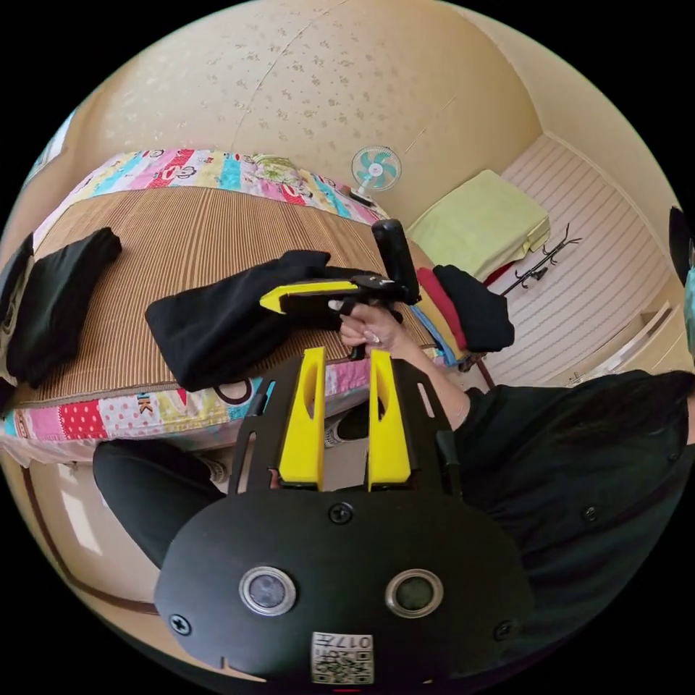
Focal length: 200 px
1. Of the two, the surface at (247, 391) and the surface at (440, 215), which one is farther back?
The surface at (440, 215) is further away.
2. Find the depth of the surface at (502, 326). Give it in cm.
53.1 centimetres or so.
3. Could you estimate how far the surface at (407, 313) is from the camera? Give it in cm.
That's 63.5 centimetres.
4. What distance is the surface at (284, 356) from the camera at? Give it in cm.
I'd say 33.3 centimetres.
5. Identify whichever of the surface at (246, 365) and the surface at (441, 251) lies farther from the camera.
That's the surface at (441, 251).
